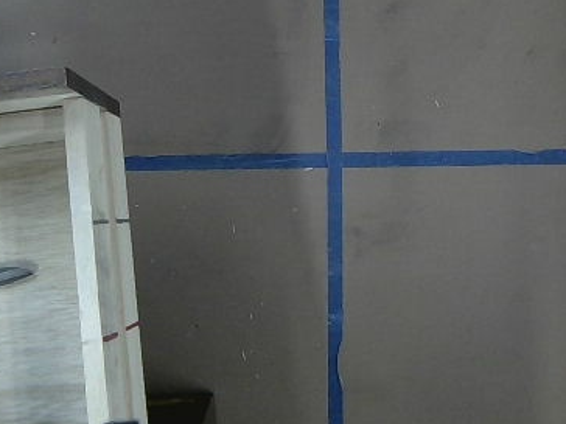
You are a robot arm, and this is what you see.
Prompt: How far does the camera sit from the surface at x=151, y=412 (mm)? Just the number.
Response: 472

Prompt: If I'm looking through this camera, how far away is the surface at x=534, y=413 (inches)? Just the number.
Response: 18.9

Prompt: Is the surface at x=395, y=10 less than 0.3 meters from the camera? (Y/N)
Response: N.

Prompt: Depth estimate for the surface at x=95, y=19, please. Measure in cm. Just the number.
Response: 45.8

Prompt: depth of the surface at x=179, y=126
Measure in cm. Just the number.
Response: 46.6

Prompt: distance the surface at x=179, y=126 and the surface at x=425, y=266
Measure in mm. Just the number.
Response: 183

